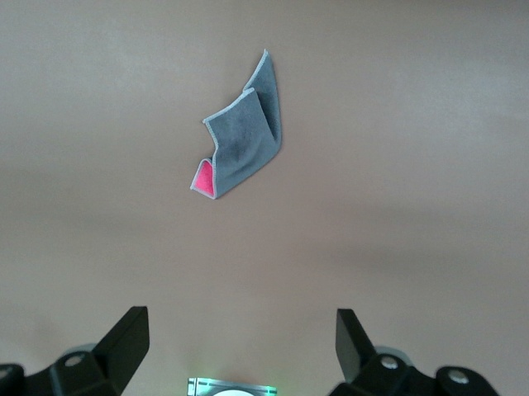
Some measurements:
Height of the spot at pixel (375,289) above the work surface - 0.000 meters
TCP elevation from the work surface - 0.433 meters
